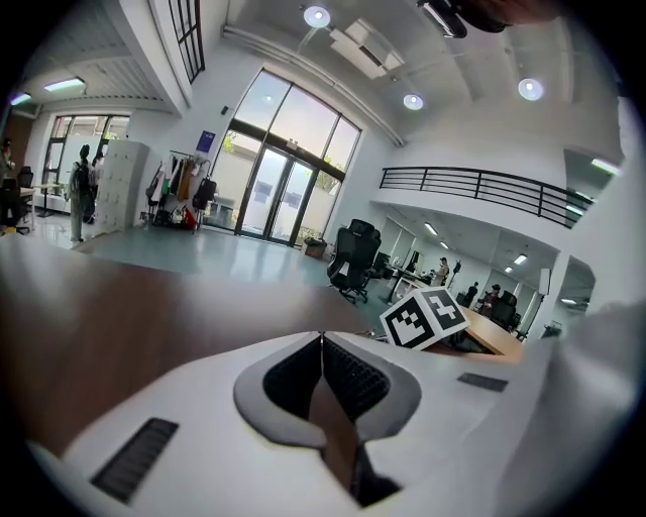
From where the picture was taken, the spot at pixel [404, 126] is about 3.89 metres away.
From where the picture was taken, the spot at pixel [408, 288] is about 4.15 metres away.
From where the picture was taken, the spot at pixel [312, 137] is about 3.49 metres away.
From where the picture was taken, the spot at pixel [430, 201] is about 3.21 metres away.
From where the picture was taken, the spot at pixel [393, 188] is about 4.20 metres away.
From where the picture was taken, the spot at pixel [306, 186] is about 3.98 metres away.
